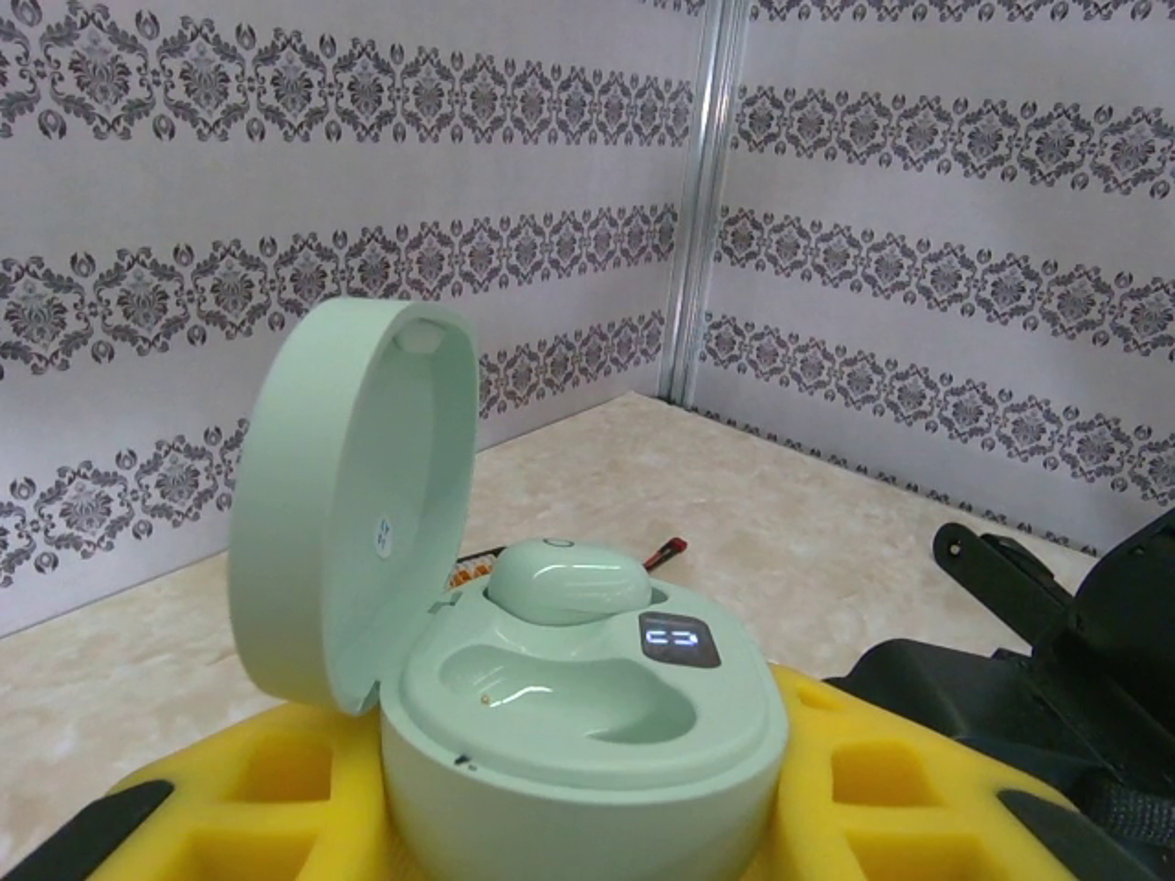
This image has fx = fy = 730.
The range from the camera to the seated earbud is nine centimetres.
In reality, the seated earbud is one centimetre wide.
Lengthwise, the seated earbud comes in at around two centimetres.
Measured in 3D, the distance from the charging case @ 610,747 to the seated earbud @ 553,582 is three centimetres.
The distance between the lens and the lid is five centimetres.
